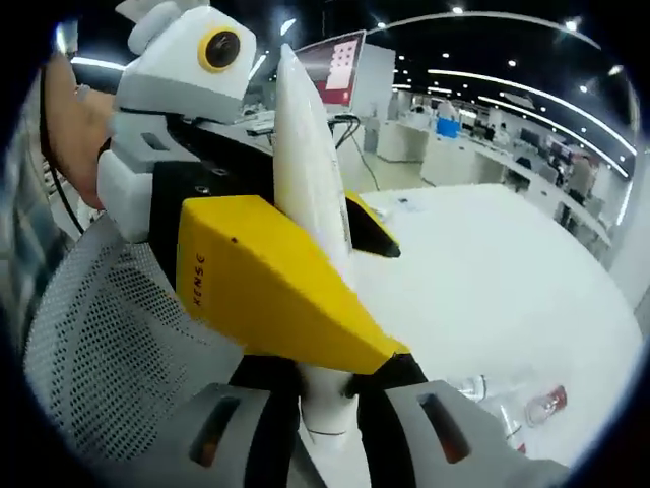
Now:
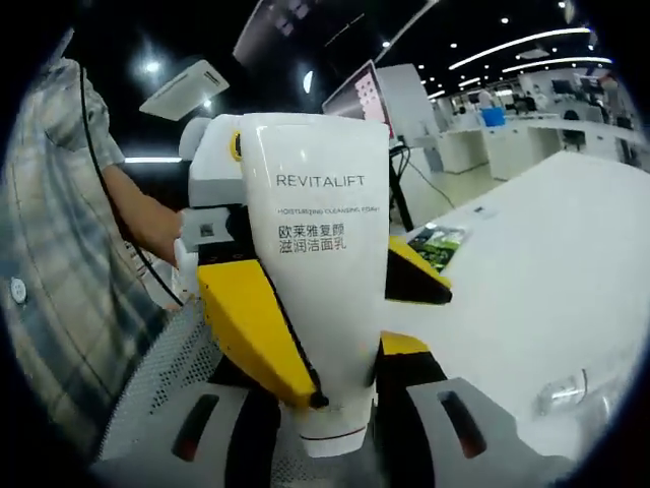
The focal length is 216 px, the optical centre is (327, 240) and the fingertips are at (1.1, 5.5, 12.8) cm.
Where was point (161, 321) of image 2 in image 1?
[61, 250]
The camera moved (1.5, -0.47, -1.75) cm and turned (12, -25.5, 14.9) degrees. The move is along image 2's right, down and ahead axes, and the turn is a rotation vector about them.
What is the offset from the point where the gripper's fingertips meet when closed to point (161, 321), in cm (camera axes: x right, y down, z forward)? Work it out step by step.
Match in image 1: (61, 250)
Lens distortion: too large to triangulate
Estimated depth ≈ 13.5 cm
Right of the camera ≈ -14.2 cm
Down from the camera ≈ 7.0 cm
From the fingertips = (right, down, depth) - fingertips = (-14.2, 7.0, 13.5) - (1.1, 5.5, 12.8) = (-15.3, 1.5, 0.7) cm
Is that point where the fingertips would close? no
